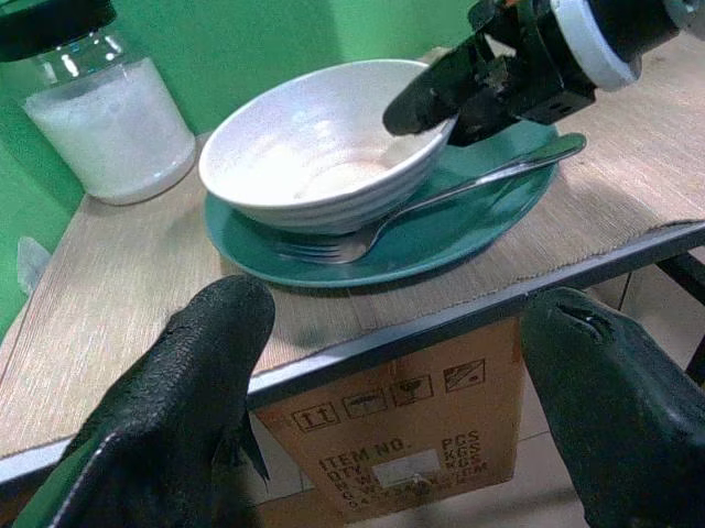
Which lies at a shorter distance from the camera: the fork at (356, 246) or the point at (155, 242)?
The fork at (356, 246).
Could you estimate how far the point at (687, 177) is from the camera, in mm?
The point at (687, 177) sits about 254 mm away.
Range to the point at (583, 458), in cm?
Maybe 7.5 cm.
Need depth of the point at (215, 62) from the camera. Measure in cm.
42.6 cm, roughly.
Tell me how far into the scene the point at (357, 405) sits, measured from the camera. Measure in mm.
I'd say 503 mm.
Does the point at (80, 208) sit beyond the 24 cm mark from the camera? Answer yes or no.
yes
